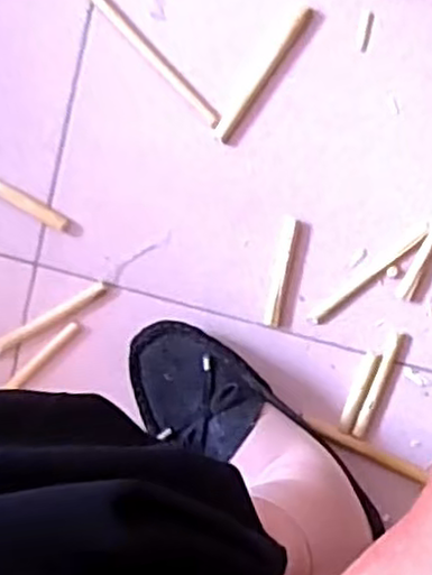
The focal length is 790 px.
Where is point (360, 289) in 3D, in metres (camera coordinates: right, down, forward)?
(0.107, 0.002, 0.578)

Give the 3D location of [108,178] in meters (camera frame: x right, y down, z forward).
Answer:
(-0.075, -0.075, 0.588)

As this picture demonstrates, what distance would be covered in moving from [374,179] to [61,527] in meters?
0.392

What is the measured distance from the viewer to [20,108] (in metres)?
0.587

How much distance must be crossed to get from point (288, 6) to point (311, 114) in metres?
0.073

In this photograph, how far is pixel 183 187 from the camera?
22.91 inches

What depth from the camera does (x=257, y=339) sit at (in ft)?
1.929

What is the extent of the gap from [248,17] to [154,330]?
0.741ft

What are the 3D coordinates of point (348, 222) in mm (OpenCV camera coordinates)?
(97, -46, 576)

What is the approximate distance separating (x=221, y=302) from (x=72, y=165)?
0.142m

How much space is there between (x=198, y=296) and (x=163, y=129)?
0.119 m

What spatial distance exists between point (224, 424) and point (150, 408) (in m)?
0.058

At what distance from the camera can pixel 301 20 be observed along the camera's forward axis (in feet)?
1.867

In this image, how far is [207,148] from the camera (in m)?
0.577

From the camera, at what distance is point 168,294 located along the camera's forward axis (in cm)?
58.9

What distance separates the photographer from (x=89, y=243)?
0.593 m

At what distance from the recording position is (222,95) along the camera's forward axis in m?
0.575

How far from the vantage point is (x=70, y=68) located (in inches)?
23.04
